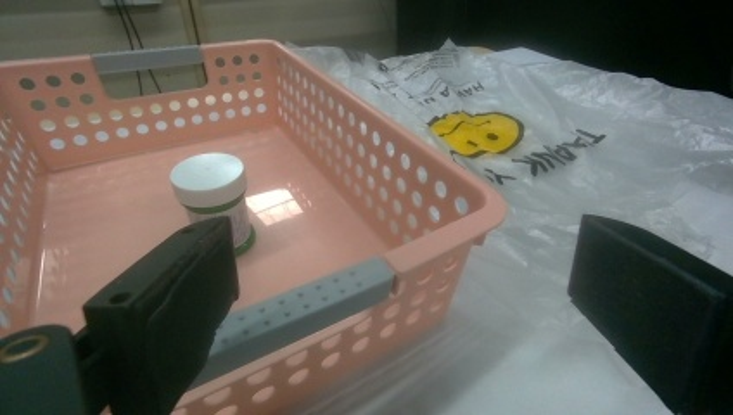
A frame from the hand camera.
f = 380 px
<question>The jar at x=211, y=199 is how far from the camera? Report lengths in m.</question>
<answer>0.203 m</answer>
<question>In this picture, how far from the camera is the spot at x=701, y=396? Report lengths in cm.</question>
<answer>6.3 cm</answer>
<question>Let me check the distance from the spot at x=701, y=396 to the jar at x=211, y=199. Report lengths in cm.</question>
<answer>20.2 cm</answer>
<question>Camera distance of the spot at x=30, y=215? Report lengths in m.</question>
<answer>0.243 m</answer>
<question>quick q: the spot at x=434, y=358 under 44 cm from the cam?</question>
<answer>yes</answer>
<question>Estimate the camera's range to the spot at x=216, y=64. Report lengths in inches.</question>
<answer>13.1 in</answer>
